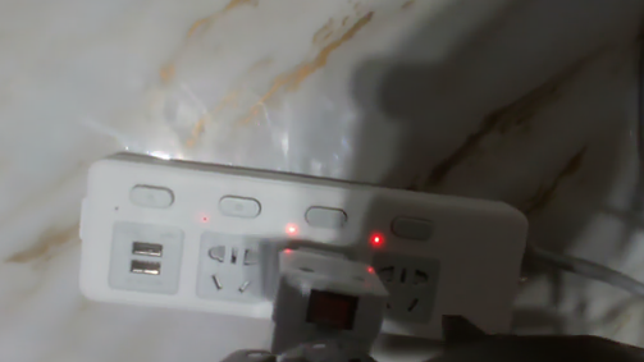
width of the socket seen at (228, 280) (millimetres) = 30
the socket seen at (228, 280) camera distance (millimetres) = 282
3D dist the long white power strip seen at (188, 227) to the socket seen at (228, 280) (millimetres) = 33
